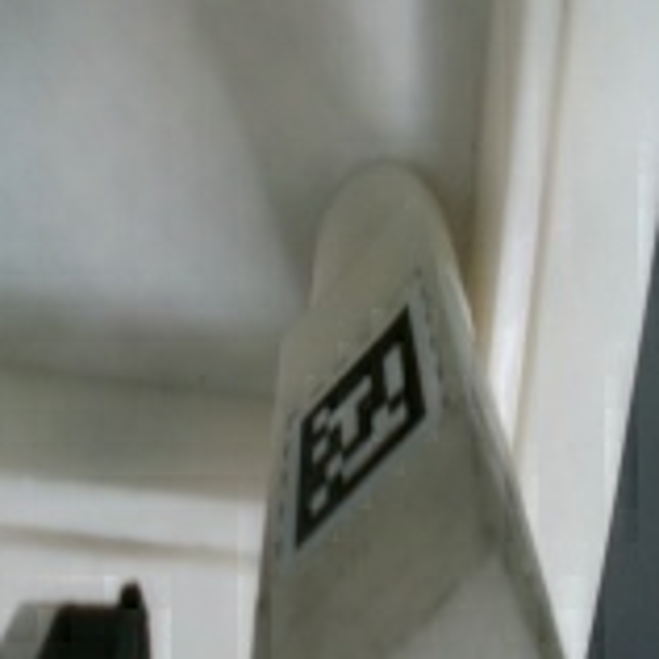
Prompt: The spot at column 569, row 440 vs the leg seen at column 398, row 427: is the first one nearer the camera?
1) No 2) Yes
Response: 1) No

